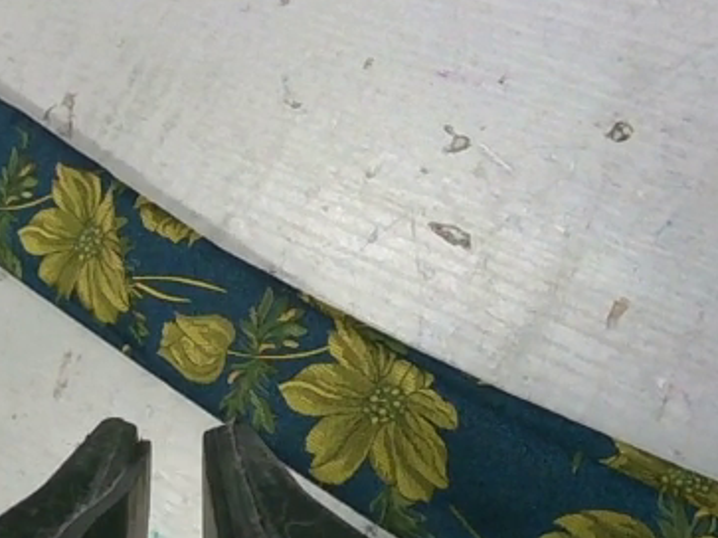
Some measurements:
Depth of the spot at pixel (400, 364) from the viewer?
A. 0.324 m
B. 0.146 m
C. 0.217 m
C.
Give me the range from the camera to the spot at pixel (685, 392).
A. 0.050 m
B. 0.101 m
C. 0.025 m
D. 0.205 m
D.
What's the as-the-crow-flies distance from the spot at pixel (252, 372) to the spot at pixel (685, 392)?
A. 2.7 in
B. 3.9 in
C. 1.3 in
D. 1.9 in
B.
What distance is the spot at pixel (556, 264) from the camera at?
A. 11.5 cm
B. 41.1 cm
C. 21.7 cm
C.
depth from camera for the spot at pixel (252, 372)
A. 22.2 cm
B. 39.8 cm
A.
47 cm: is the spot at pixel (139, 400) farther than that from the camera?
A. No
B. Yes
A.
